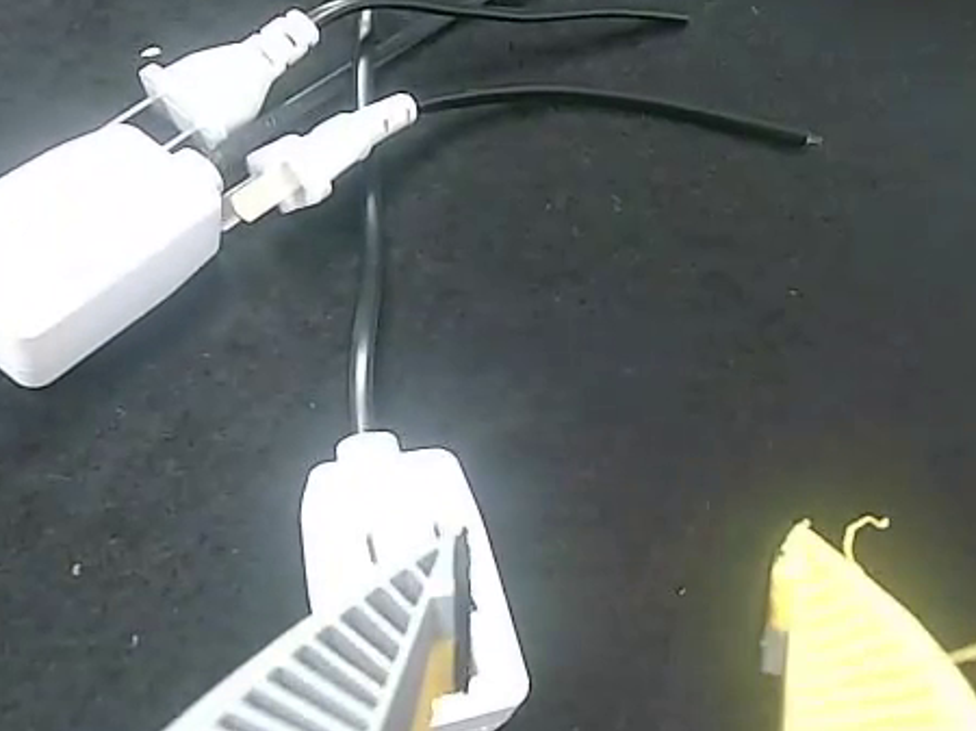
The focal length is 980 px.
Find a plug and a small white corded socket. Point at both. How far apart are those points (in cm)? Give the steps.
Plug: at (213, 90), depth ~ 21.7 cm
Small white corded socket: at (53, 257), depth ~ 17.9 cm
Offset in the image plane ~ 4.4 cm
Depth offset = 21.7 - 17.9 = 3.8 cm
Distance = sqrt(offset in the image plane**2 + depth offset**2) = sqrt(4.4**2 + 3.8**2) = 5.8 cm
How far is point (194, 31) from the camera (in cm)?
24.0
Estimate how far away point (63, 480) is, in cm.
18.1
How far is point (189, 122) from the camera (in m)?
0.214
